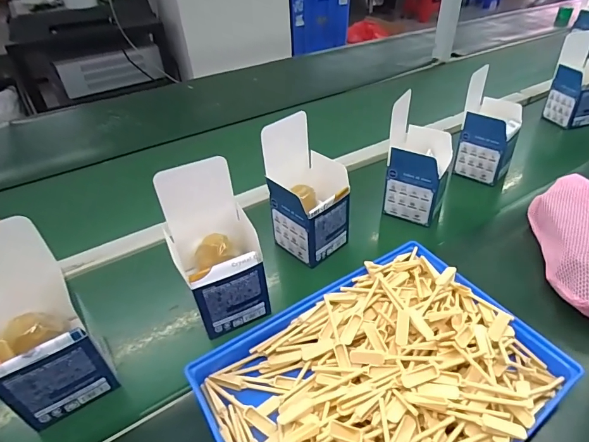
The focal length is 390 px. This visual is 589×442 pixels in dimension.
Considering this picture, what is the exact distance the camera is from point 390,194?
24.01 inches

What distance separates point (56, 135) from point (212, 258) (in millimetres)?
840

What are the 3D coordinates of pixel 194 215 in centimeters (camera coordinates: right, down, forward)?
(-11.6, -0.6, 46.6)

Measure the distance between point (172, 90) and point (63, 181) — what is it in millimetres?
444

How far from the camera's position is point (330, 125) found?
1207mm

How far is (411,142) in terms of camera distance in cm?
61.9

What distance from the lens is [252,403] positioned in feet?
1.274

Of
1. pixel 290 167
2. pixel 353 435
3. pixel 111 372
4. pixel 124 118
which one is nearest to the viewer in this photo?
pixel 353 435

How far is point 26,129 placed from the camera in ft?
3.327

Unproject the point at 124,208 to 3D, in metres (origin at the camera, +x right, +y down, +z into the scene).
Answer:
(-0.359, -0.028, 0.855)

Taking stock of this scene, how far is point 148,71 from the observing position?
2169mm

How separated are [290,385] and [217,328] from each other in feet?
0.380

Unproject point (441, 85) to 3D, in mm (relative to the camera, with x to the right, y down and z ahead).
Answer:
(471, -432, 1207)

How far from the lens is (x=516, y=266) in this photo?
52.8 centimetres

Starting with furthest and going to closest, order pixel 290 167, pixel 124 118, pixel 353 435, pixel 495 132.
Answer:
pixel 124 118
pixel 495 132
pixel 290 167
pixel 353 435

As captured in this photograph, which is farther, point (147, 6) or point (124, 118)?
point (147, 6)

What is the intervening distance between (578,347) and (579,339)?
11mm

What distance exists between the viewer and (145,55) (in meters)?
2.109

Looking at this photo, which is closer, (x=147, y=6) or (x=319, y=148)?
(x=319, y=148)

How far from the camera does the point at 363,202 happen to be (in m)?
0.901

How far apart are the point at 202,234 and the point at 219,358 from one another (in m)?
0.149

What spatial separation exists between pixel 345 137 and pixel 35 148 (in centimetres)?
83.5

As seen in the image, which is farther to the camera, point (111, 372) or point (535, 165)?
point (535, 165)
